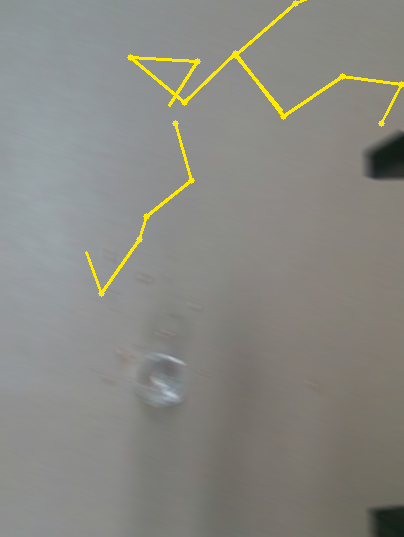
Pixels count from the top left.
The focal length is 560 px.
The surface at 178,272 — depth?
Depth: 0.634 m.

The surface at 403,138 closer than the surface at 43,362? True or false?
true

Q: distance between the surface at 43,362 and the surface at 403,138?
About 0.526 m.

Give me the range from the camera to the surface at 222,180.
Somewhere near 0.652 m.

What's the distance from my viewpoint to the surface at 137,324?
0.619 m.

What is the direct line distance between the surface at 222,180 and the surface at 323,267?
Just about 0.160 m.

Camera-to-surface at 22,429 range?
Approximately 0.585 m.

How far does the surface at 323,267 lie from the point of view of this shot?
That's 0.672 m.

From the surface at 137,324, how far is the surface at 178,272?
It comes to 0.075 m.

